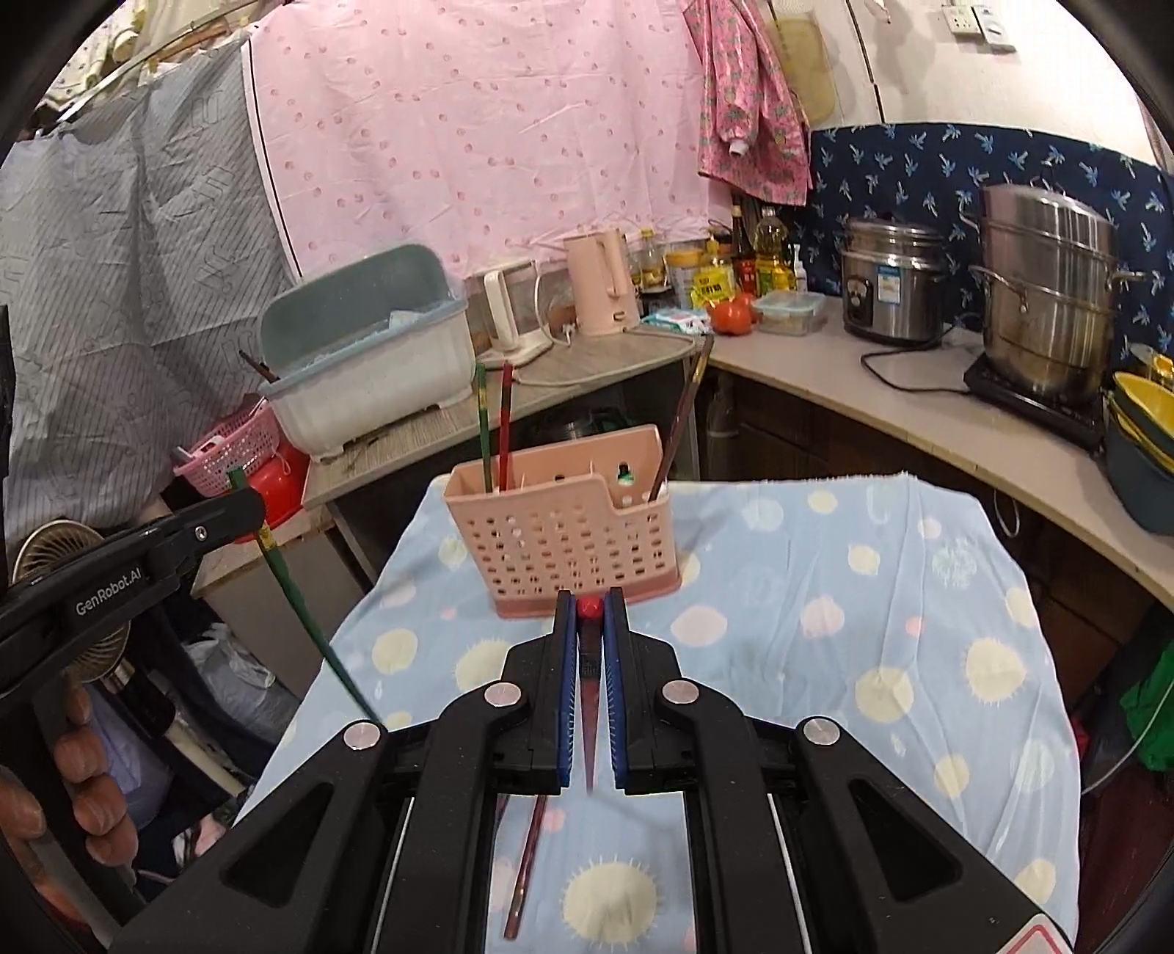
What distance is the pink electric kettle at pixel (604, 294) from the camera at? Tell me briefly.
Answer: Maybe 946mm.
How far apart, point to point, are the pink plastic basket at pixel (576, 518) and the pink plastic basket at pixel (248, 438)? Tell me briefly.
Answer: That's roughly 732mm.
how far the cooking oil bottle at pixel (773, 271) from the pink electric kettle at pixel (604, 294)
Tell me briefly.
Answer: About 457mm apart.
